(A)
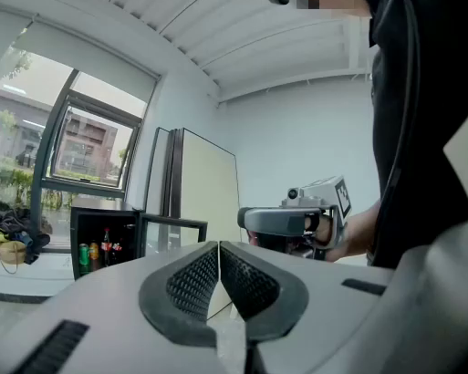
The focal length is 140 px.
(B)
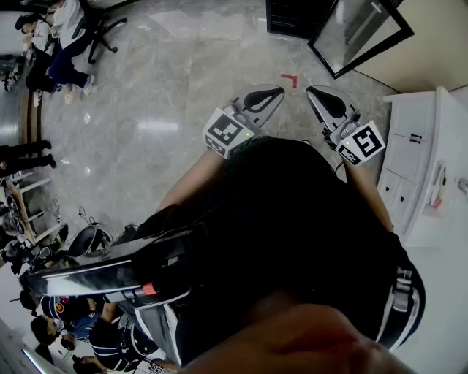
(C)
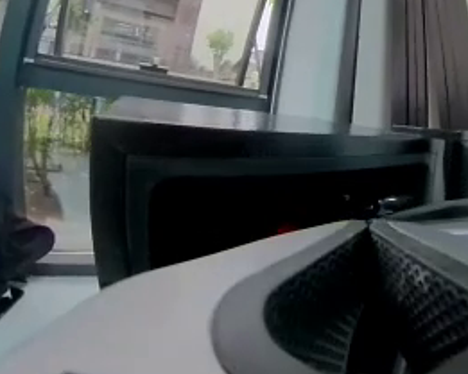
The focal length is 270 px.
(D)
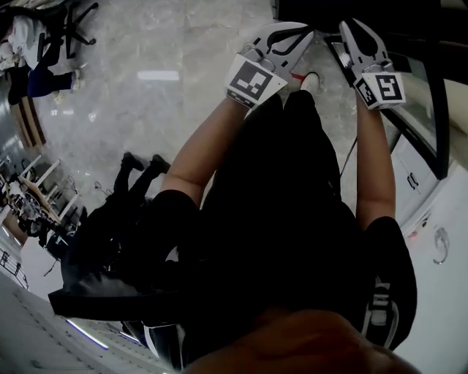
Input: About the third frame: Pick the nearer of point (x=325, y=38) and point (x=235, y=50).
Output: point (x=325, y=38)
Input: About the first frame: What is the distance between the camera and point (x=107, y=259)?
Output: ~2.0 ft
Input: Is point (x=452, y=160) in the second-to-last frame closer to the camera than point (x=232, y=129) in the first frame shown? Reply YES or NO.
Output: YES
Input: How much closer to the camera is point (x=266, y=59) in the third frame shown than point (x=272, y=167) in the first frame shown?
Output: 1.8 ft
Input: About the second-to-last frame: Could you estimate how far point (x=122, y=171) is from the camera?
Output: ~0.6 ft
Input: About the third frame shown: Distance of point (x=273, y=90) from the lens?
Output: ~3.2 ft
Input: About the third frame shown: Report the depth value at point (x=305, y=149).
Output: ~0.7 ft
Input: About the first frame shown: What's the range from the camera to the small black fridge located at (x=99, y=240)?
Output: ~1.9 ft
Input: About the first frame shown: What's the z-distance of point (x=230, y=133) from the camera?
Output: ~6.1 ft
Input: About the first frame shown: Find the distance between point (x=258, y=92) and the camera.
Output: ~5.5 ft
